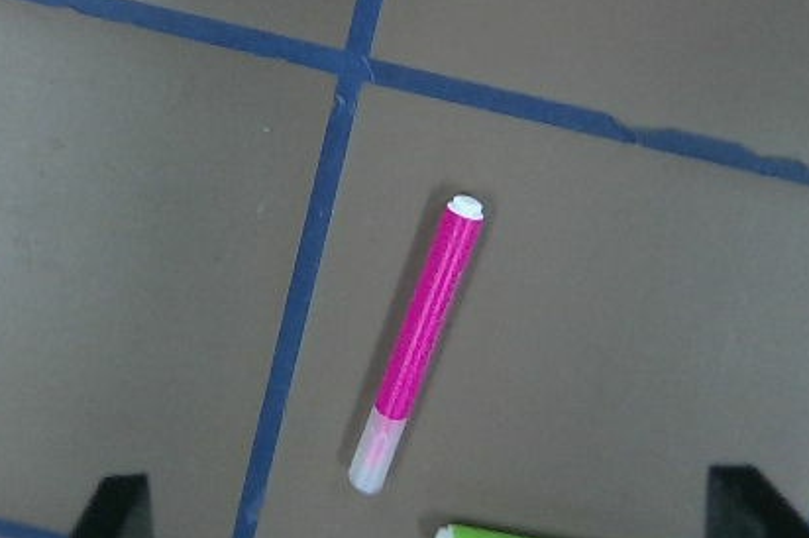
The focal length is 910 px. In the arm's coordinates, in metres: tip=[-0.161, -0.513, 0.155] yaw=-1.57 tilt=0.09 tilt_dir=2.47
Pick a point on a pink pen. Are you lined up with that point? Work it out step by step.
Pink pen: at (454, 242)
Where the gripper would land: (415, 224)
Offset right in the image ≈ 0.015 m
Offset up in the image ≈ -0.006 m
Image right, in the arm's axes = (cos(yaw), sin(yaw)) = (cos(-1.57), sin(-1.57)) = (0.001, -1.000)
Image up, in the arm's axes = (-sin(yaw), cos(yaw)) = (1.000, 0.001)
Move = offset right × image right + offset up × image up = 0.015 × (0.001, -1.000) + (-0.006) × (1.000, 0.001) = (-0.006, -0.015) m
Target = tip + move = (-0.161, -0.513) + (-0.006, -0.015) = (-0.167, -0.528) m
Length of the move = √((-0.006)² + (-0.015)²) = 0.016 m
Lined up (within 0.02 m)? 0.016 < 0.02, so yes
